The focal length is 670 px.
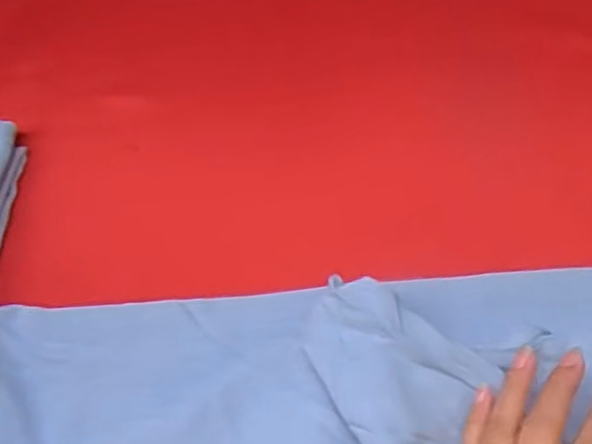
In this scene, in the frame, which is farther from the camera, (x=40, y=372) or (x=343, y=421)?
(x=40, y=372)

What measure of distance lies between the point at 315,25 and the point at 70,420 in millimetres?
363

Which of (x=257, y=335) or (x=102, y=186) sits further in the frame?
(x=102, y=186)

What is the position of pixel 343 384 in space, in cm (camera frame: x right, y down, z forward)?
(2.7, 8.8, 37.0)

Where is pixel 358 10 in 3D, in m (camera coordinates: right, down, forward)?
(0.055, -0.187, 0.583)

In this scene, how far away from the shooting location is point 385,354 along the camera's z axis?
36.6cm

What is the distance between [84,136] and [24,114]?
0.173 ft

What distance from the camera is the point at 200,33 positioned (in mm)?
586

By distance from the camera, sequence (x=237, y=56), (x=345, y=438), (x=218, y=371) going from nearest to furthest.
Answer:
(x=345, y=438) → (x=218, y=371) → (x=237, y=56)

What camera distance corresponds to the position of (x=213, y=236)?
1.728 ft

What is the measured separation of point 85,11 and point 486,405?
18.53 inches

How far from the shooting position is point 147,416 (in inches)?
16.06

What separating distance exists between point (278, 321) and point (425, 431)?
0.110 m

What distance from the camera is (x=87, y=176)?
521mm

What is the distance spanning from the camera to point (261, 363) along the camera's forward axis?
0.407 m

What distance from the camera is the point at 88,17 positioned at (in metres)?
0.600

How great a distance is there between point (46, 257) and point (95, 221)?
0.132 ft

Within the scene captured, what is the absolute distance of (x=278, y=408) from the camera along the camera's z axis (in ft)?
1.271

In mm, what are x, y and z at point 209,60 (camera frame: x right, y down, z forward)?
(-72, -136, 575)

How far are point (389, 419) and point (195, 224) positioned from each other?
234 millimetres

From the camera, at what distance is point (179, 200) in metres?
0.527

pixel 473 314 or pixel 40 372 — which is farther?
pixel 40 372

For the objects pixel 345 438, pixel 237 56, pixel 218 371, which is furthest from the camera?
pixel 237 56
